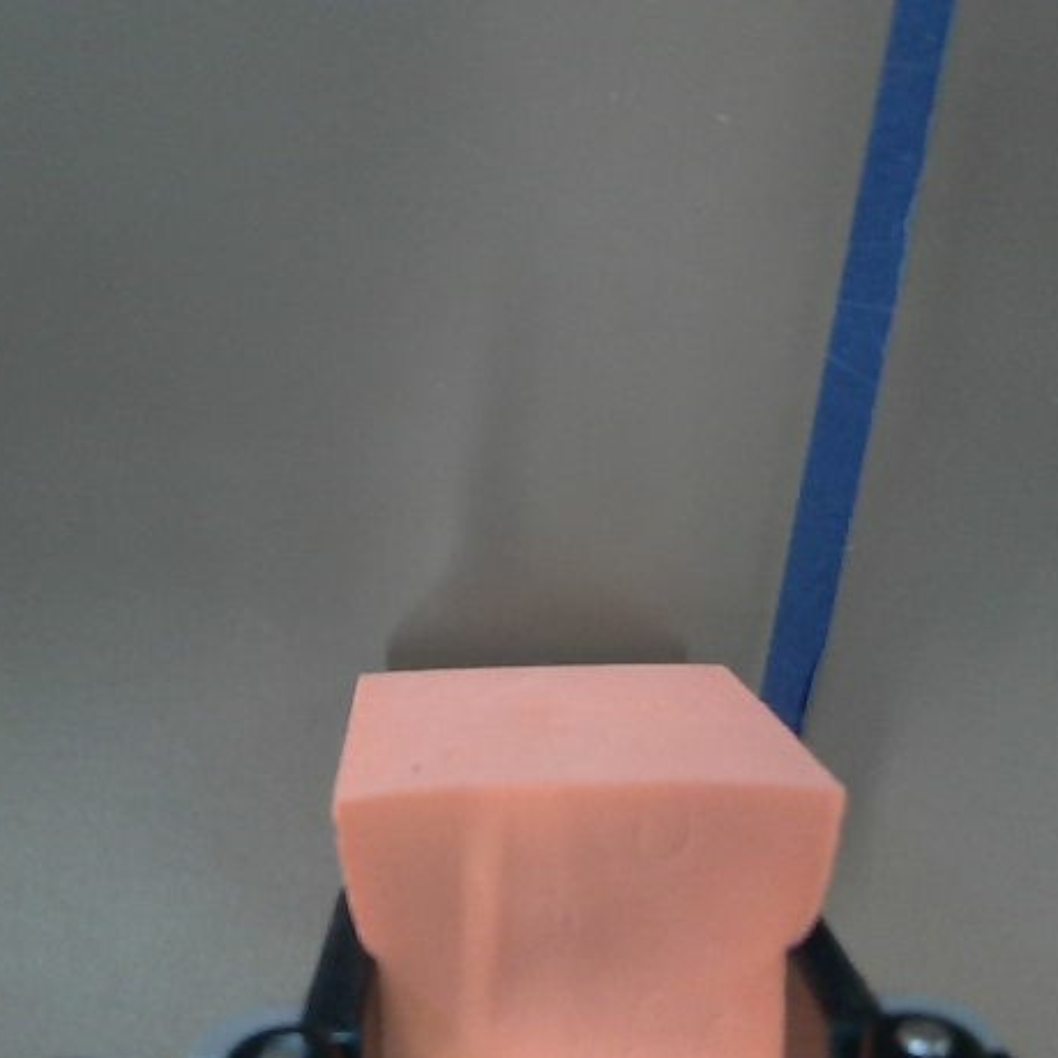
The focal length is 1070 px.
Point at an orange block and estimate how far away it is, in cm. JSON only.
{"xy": [588, 851], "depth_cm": 12.9}
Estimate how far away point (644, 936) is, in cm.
13.1
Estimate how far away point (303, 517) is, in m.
0.187
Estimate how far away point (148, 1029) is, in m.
0.204
